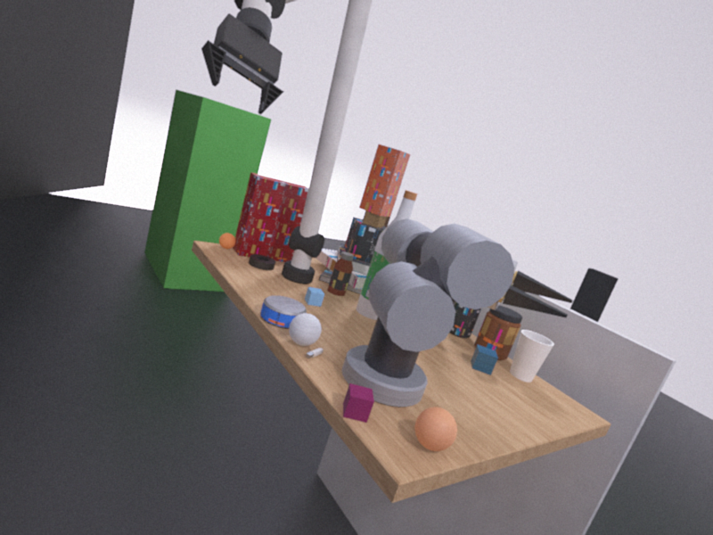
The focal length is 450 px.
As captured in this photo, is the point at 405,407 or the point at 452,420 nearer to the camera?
the point at 452,420

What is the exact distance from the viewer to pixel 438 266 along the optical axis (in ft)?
2.235

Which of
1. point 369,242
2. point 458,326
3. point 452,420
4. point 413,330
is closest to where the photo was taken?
point 452,420

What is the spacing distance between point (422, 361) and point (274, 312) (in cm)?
30.5

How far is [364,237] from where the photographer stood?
3.985 ft

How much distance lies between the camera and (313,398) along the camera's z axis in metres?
0.684

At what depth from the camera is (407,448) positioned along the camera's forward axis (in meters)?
0.599

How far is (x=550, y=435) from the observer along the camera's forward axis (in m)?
0.754

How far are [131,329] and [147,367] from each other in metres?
0.401

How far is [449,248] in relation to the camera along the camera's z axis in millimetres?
668

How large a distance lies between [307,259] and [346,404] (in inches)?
21.52

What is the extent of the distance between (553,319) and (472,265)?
0.587 meters

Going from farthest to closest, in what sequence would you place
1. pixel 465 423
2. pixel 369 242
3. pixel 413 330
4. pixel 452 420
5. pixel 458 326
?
pixel 369 242, pixel 458 326, pixel 465 423, pixel 413 330, pixel 452 420

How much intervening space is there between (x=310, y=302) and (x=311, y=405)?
4.834ft

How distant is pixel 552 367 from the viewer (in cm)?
111.4

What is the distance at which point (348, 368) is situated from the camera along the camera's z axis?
71.2 centimetres

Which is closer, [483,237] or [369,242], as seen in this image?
[483,237]

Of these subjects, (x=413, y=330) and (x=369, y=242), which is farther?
(x=369, y=242)

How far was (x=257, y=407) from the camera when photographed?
215.9 centimetres

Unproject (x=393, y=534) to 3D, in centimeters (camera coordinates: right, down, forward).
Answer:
(12.3, 88.8, 148.7)

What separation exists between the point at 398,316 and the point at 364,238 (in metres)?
0.584

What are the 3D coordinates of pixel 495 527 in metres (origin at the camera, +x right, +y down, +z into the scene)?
(0.373, 0.694, 1.195)

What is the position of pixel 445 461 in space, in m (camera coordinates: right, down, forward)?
(0.118, 0.258, 0.596)
